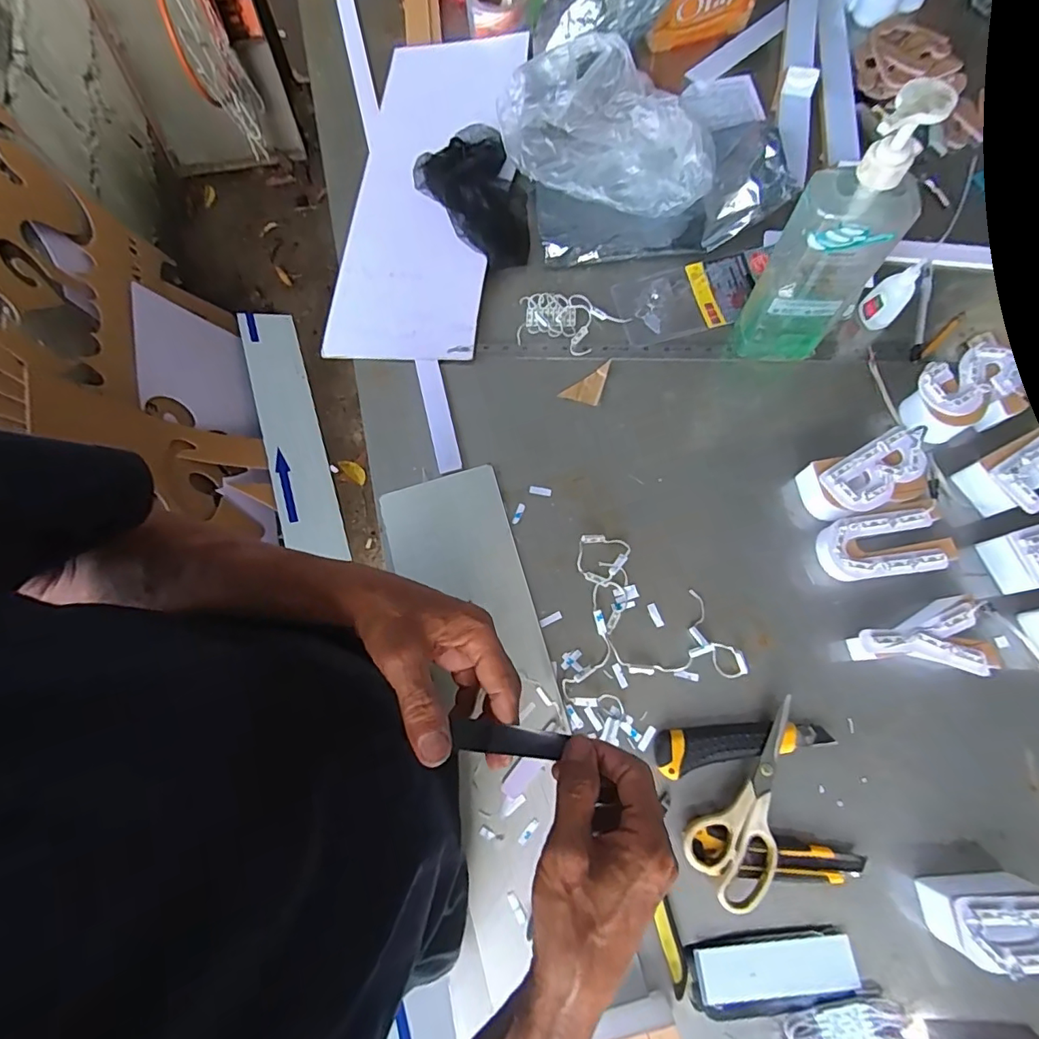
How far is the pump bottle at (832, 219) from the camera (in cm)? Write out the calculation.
Edge pixels: (947, 83), (747, 359)
True size across the view: about 33.6 cm
Apparent size = sqrt((947 - 747)^2 + (359 - 83)^2) = 341 px
Focal length: about 520 px
Distance = focal length * true size / apparent size = 520 * 33.6 / 341 = 51.2 cm
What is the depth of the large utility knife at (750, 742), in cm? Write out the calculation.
Edge pixels: (654, 764), (822, 726)
True size across the view: about 16.8 cm
Apparent size = sqrt((822 - 654)^2 + (764 - 726)^2) = 172 px
Distance = focal length * true size / apparent size = 520 * 16.8 / 172 = 50.8 cm
